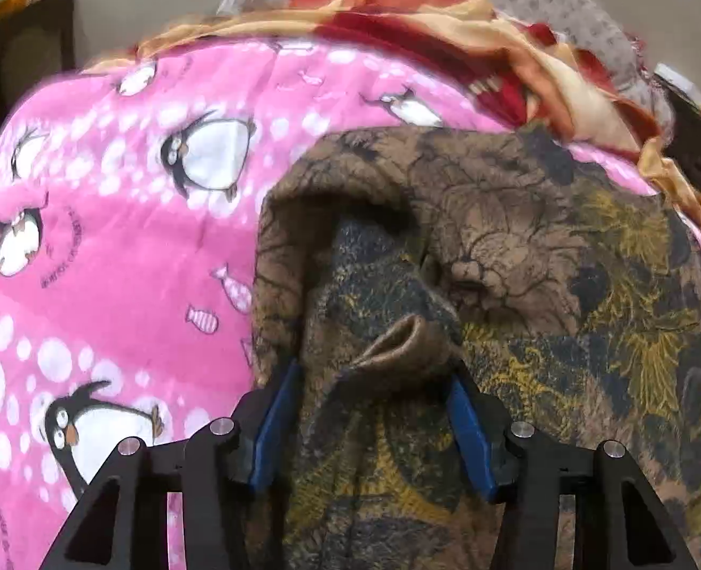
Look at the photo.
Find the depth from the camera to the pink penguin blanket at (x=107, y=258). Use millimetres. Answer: 114 mm
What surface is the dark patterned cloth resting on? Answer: Pink penguin-print fabric
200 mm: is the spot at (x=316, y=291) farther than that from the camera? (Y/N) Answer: N
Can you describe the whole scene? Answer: A brown and dark grey patterned cloth with yellow floral designs lies bunched up on pink fabric printed with penguins, fish and white dots. Two black gripper fingers with blue pads reach in from the bottom, on either side of a raised fold in the cloth. Behind them is a crumpled red, orange and cream cloth, with a pale grey patterned fabric further back.
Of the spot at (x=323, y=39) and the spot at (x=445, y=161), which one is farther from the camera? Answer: the spot at (x=323, y=39)
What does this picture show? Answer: It shows a two-fingered black and blue gripper over a dark floral-patterned cloth lying on pink penguin-print fabric.
